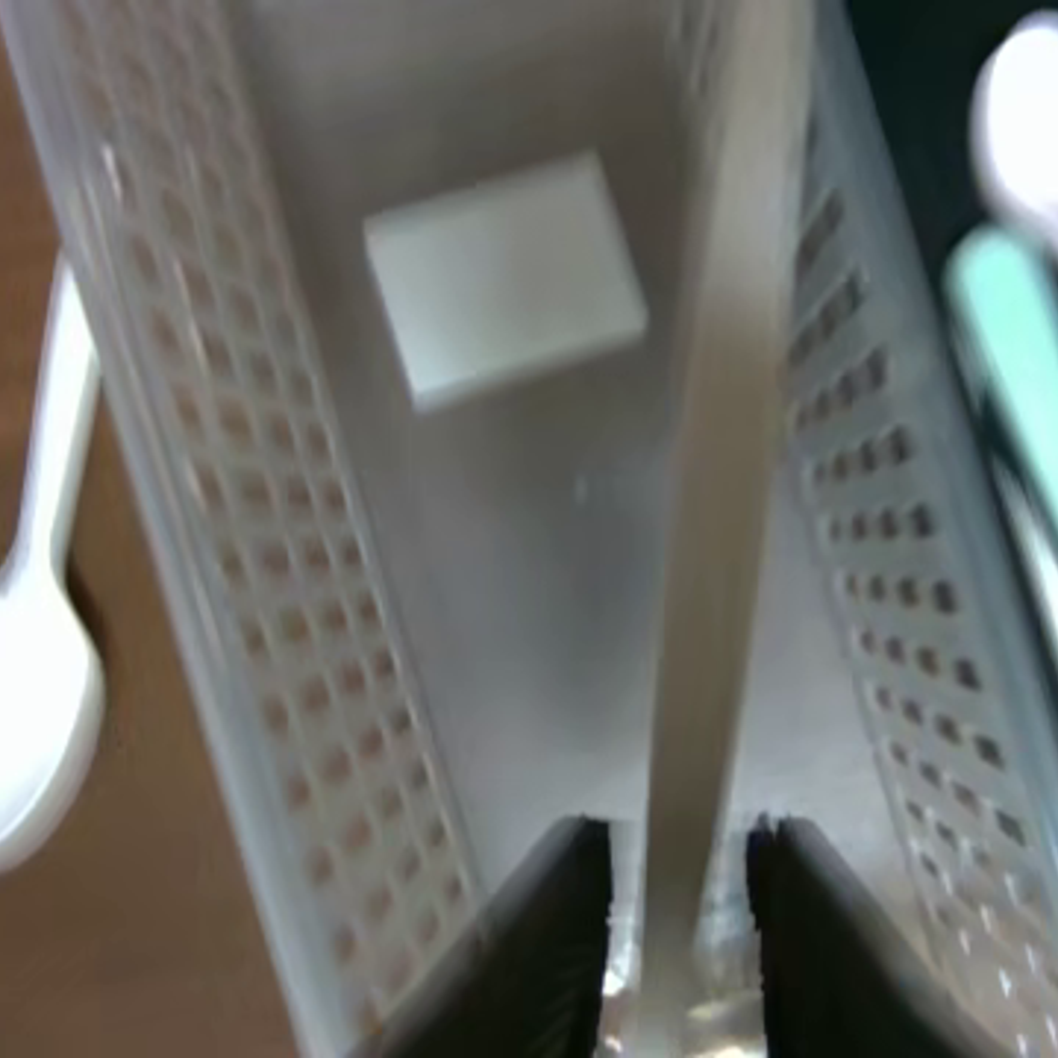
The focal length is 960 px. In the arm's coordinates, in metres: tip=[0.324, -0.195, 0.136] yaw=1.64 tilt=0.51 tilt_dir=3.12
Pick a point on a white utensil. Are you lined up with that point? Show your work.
White utensil: at (7, 724)
Going straight down, the gripper lands at: (635, 696)
Error right in the image ≈ -0.154 m
Error up in the image ≈ -0.009 m
Image right, in the arm's axes = (cos(yaw), sin(yaw)) = (cos(1.64), sin(1.64)) = (-0.069, 0.998)
Image up, in the arm's axes = (-sin(yaw), cos(yaw)) = (-0.998, -0.069)
Move = error right × image right + error up × image up = -0.154 × (-0.069, 0.998) + (-0.009) × (-0.998, -0.069) = (0.020, -0.153) m
New position = tip + move = (0.324, -0.195) + (0.020, -0.153) = (0.344, -0.348) m
Distance to move = √(0.020² + (-0.153)²) = 0.154 m
Lined up (within 0.02 m)? 0.154 ≥ 0.02, so no
